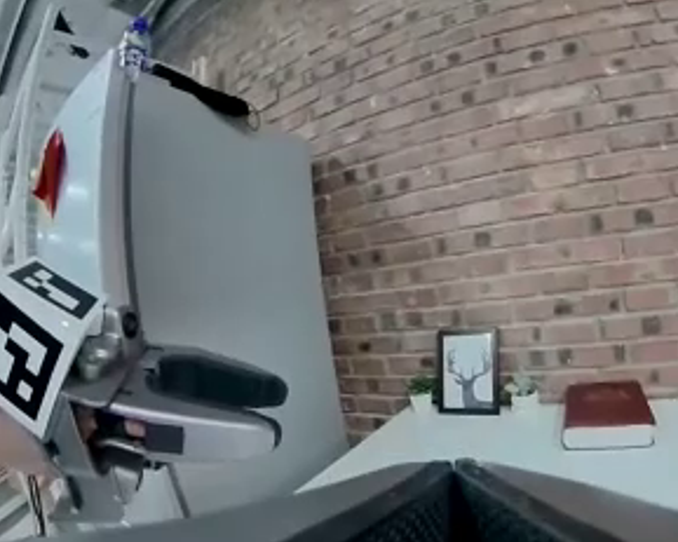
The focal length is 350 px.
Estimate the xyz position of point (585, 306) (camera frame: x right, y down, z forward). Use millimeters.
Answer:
(515, 73, 628)

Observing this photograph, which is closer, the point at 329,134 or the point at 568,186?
the point at 568,186

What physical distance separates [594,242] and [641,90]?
0.36m

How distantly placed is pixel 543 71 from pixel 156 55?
2002 mm

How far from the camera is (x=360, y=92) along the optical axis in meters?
0.97

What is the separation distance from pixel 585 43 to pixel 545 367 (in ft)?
2.50

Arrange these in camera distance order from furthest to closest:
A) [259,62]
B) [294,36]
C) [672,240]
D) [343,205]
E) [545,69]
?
[259,62] → [294,36] → [343,205] → [545,69] → [672,240]

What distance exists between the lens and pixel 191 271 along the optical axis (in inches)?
26.76

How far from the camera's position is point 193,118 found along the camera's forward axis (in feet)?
2.31

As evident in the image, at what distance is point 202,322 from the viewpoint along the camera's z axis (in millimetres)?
684

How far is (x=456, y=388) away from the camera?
0.78 metres

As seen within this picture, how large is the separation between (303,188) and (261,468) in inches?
26.77

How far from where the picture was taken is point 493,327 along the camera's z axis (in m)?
0.76

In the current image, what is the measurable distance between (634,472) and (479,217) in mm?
611

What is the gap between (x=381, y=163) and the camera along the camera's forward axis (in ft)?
3.07

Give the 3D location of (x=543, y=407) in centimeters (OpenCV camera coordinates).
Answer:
(44.1, 31.0, 66.8)

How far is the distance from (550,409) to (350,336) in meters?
0.57

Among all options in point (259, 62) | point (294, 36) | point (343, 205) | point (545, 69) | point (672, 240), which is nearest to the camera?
point (672, 240)

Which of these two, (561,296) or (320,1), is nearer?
(561,296)

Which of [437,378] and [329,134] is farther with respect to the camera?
[329,134]

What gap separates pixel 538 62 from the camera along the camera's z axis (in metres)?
0.67

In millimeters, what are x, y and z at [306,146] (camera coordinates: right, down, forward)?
(-99, -341, 989)

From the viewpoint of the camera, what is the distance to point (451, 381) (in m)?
0.79
